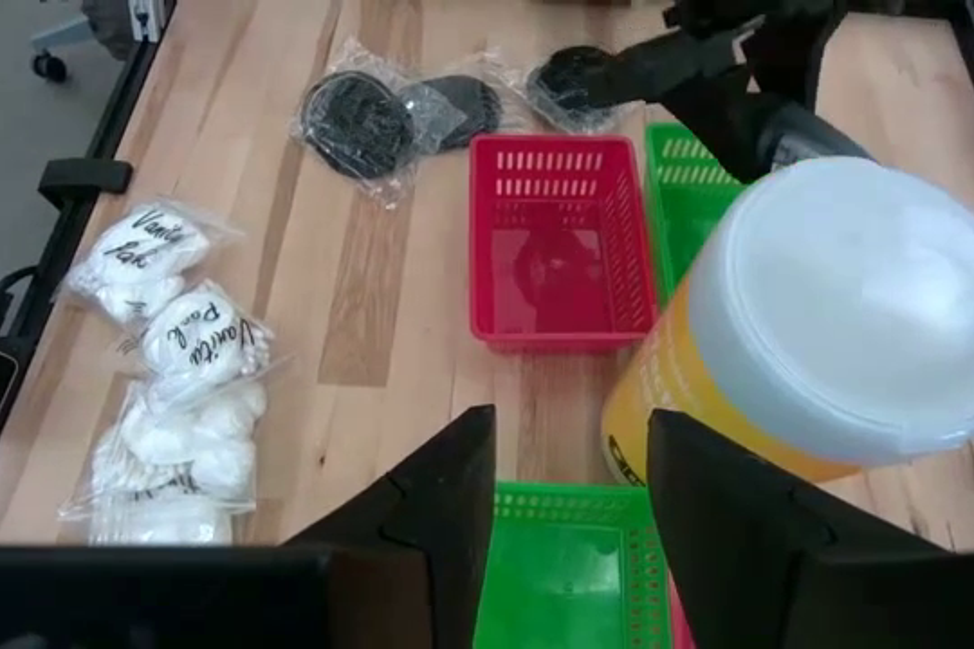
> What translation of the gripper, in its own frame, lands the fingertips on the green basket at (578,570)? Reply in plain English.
3cm right, 20cm down and 18cm forward, relative to the hand.
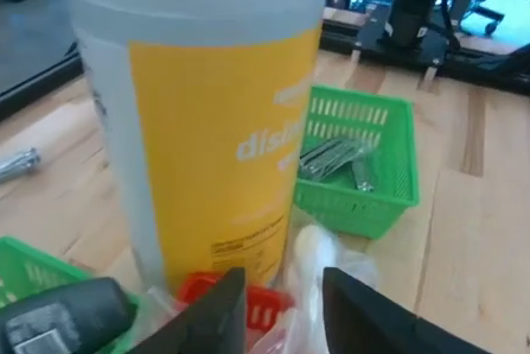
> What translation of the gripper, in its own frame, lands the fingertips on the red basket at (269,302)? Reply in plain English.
0cm left, 6cm down and 9cm forward, relative to the hand.
